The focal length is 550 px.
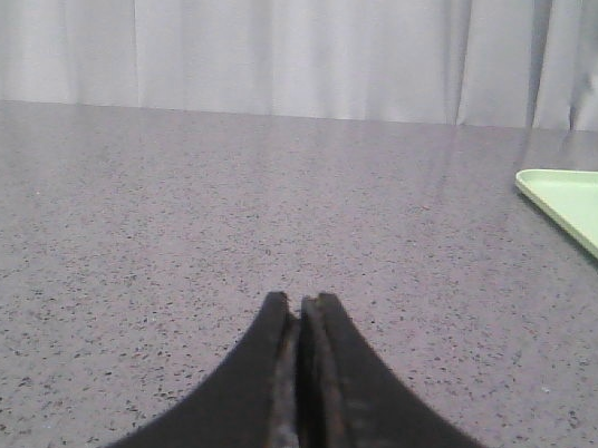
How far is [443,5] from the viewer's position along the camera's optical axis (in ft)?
2.280

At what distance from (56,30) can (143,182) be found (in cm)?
36.5

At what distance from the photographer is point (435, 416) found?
0.074 metres

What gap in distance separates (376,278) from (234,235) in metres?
0.108

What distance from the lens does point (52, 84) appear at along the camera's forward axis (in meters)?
0.743

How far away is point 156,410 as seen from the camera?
22.9 cm

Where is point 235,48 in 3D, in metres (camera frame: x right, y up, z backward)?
(-0.084, 0.233, -0.722)

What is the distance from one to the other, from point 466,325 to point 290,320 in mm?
211

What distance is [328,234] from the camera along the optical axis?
1.304ft

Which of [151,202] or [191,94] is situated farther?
[191,94]

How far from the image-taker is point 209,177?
502mm

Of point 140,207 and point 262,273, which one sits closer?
point 262,273

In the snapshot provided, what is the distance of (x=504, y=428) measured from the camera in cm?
22.8

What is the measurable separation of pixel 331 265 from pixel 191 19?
487mm

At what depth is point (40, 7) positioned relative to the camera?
70.4 centimetres

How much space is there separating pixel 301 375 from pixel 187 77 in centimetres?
68.6

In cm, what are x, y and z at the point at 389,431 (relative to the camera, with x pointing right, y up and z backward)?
(1.1, -2.6, -7.0)

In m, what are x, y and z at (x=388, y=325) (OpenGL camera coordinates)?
(0.048, -0.054, -0.293)

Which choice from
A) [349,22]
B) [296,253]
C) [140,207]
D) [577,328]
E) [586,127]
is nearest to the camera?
[577,328]

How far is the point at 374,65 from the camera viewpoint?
2.381 ft

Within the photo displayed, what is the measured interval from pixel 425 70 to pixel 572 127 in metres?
0.232

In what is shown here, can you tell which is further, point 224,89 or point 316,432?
point 224,89

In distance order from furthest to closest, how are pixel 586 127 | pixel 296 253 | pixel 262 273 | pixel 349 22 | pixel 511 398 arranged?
pixel 586 127, pixel 349 22, pixel 296 253, pixel 262 273, pixel 511 398
